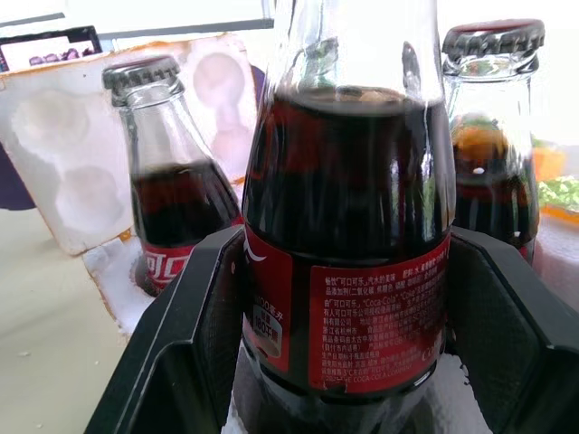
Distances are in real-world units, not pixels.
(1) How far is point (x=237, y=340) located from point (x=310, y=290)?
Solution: approximately 2.4 cm
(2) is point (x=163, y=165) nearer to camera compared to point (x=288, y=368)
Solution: no
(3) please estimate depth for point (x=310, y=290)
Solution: approximately 6.9 cm
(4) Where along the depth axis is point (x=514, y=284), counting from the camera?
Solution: approximately 6.5 cm
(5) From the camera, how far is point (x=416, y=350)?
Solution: approximately 7.5 cm
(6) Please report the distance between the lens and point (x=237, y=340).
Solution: approximately 8.1 cm
